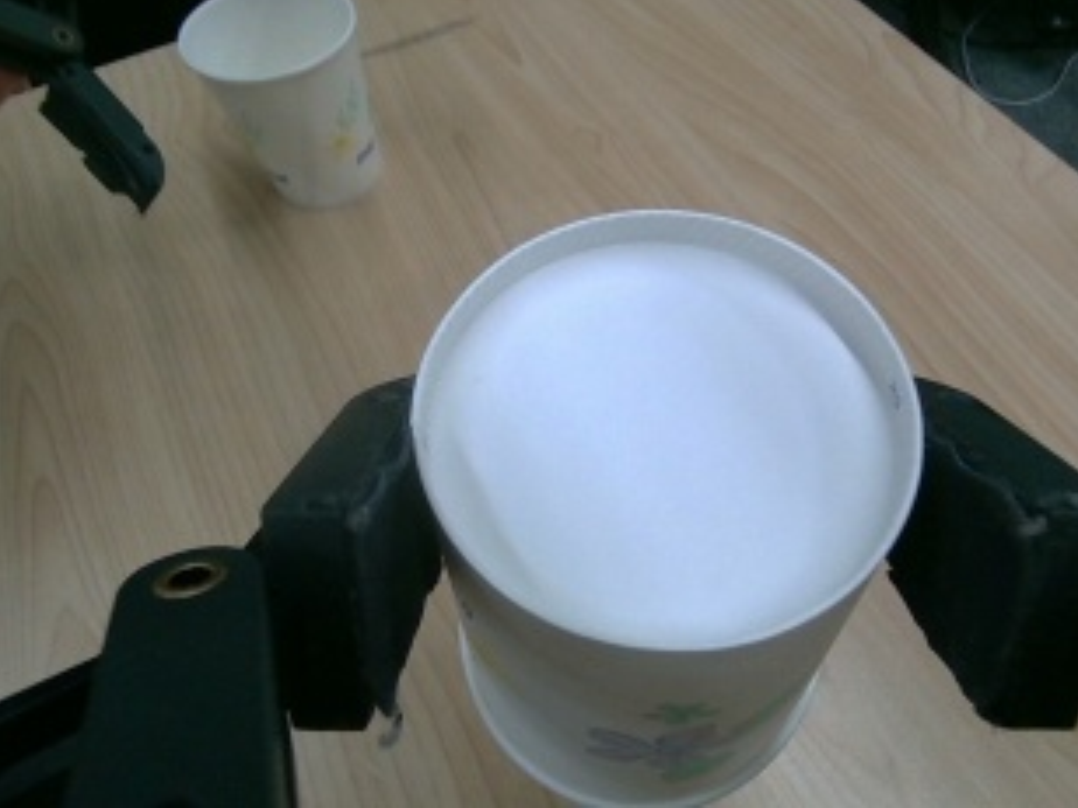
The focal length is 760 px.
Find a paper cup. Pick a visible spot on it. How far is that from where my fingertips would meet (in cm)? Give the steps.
Where the fingertips would meet: at (653, 431), depth ≈ 11.2 cm
Paper cup: at (663, 417), depth ≈ 8.1 cm
Ahead = object depth - fingertip depth = 8.1 - 11.2 = -3.1 cm
Right of the fingertips ≈ -0.1 cm
Down from the fingertips ≈ -0.3 cm
Straight-line distance = √(ahead² + right² + down²) = √((-3.1)² + (-0.1)² + (-0.3)²) = 3.1 cm
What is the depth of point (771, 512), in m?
0.075
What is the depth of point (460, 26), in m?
0.443
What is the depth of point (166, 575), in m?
0.064
